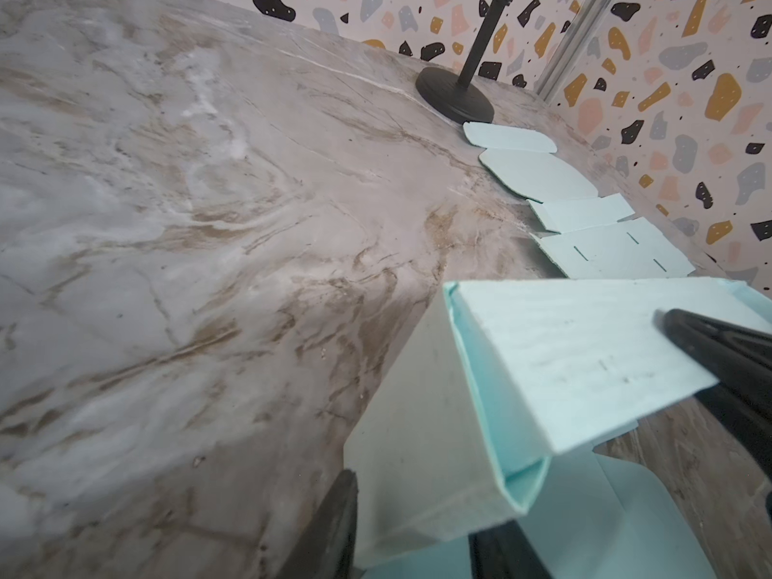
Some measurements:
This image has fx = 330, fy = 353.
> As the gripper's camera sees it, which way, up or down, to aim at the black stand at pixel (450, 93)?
Judging by the wrist camera, the tool tip reaches alignment with the black stand at pixel (450, 93) by moving up.
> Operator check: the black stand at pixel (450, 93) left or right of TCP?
Horizontally, the black stand at pixel (450, 93) is offset from the gripper to the right.
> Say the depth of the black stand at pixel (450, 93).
The image puts the black stand at pixel (450, 93) at a depth of 41.9 centimeters.
